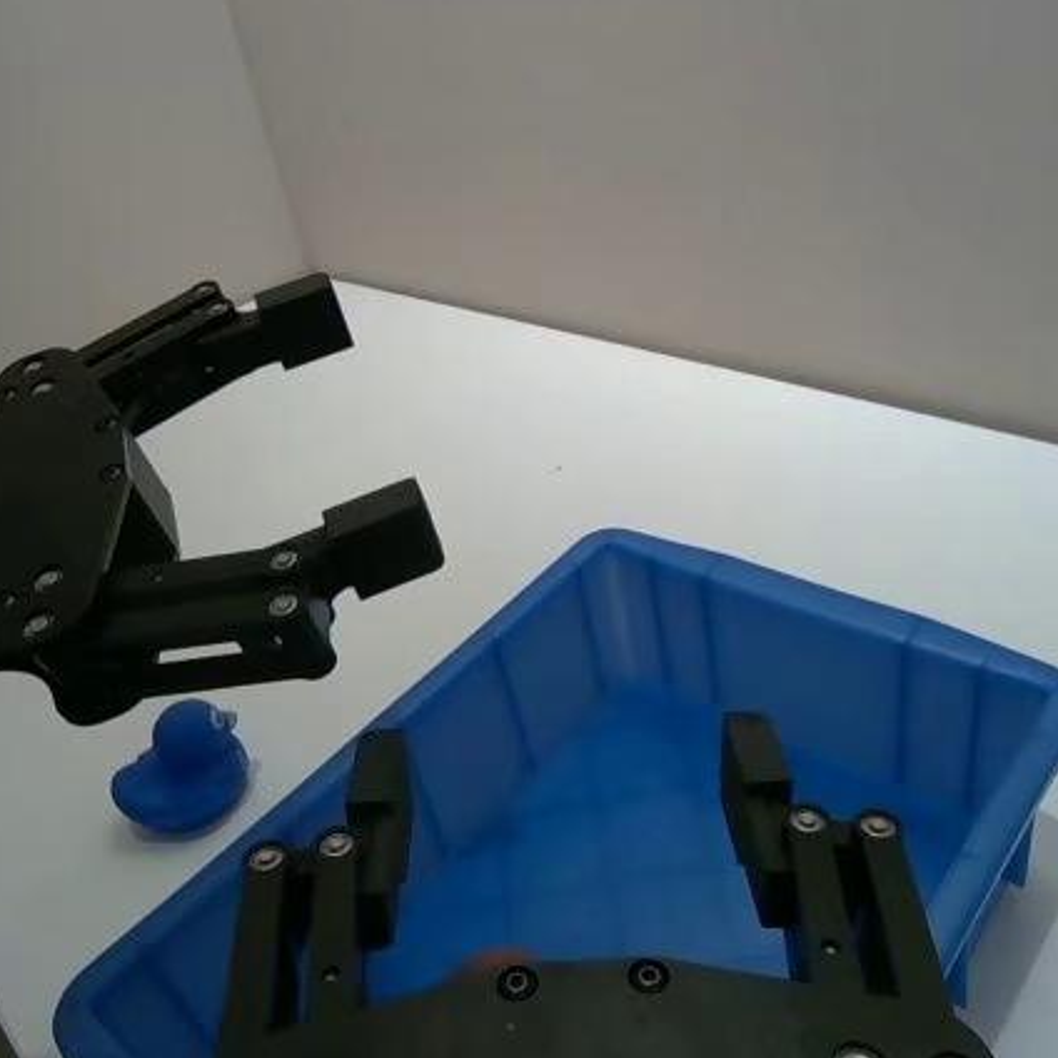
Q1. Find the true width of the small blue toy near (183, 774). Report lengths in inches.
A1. 2.1 in

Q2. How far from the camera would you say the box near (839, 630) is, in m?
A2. 0.318 m

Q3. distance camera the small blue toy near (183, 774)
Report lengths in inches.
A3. 14.9 in

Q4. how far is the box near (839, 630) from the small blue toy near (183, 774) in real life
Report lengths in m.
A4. 0.251 m

